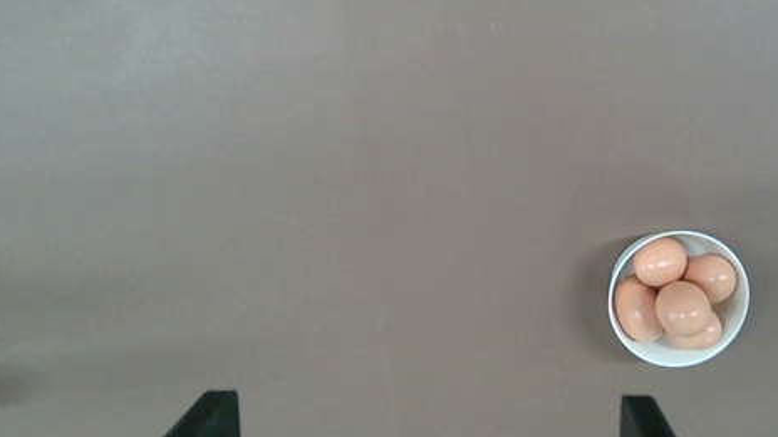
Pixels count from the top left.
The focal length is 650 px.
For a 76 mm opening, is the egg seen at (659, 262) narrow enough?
Yes
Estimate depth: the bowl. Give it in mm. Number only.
547
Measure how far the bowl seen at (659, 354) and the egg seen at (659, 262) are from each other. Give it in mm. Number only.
82
